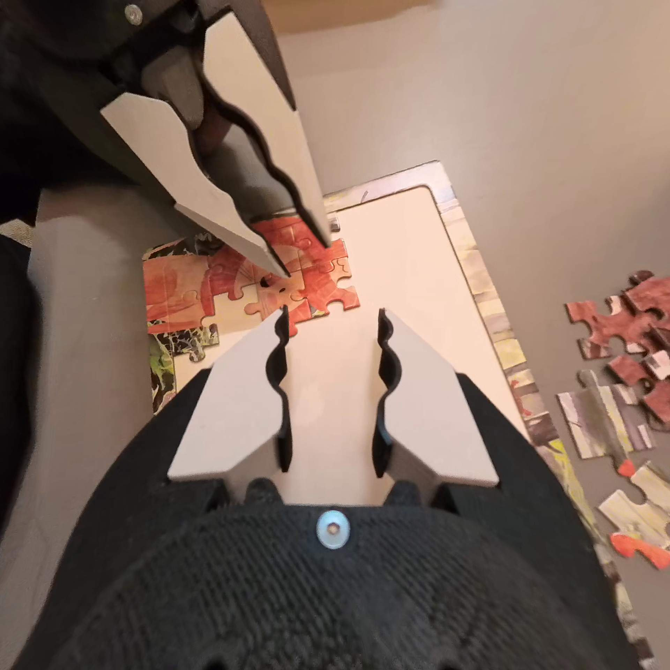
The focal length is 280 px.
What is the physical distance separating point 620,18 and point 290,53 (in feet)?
0.77

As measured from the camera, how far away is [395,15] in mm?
222

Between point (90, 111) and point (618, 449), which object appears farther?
point (618, 449)

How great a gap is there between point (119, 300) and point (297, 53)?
239 mm

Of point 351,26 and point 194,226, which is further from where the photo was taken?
point 351,26

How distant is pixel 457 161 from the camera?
0.607 feet

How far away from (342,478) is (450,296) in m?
0.12

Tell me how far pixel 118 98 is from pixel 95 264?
13.5 centimetres

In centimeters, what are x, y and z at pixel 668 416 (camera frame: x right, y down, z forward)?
(15.7, 3.8, 13.2)

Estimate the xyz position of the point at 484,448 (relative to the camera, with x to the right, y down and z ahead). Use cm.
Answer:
(3.6, 2.7, 6.8)

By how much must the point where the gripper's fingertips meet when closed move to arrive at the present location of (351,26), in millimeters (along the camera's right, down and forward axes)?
(14, -233, 73)

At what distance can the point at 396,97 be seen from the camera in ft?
0.67

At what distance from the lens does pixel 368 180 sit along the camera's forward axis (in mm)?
191

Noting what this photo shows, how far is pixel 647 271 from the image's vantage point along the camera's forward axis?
151mm

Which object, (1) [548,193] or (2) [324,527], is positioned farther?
(1) [548,193]

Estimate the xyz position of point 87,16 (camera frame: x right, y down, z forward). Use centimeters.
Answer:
(-9.2, -11.8, 10.4)

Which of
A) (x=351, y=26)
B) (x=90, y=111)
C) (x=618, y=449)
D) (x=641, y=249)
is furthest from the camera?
(x=351, y=26)

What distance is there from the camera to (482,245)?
0.555 ft

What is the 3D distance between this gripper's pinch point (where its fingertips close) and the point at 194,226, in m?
0.13

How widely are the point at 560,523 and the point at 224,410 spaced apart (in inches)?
3.12

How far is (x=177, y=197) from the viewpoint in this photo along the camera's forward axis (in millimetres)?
131

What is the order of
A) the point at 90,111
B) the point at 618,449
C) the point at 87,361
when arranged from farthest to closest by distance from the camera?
1. the point at 87,361
2. the point at 618,449
3. the point at 90,111

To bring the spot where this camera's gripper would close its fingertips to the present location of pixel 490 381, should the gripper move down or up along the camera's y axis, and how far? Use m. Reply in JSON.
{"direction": "down", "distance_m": 0.039}

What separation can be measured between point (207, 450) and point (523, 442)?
0.08 m

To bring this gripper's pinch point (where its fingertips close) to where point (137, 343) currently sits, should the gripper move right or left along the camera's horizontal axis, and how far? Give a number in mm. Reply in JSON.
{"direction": "left", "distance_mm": 132}

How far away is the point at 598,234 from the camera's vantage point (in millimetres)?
161

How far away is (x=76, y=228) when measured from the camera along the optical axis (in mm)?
218
